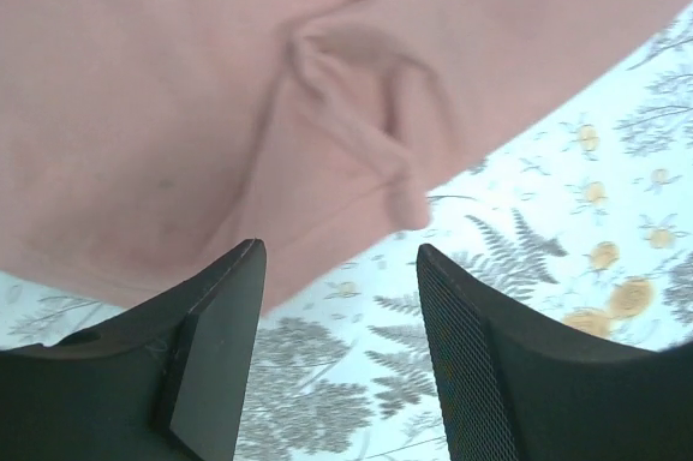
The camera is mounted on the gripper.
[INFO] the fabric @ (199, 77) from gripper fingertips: 13cm
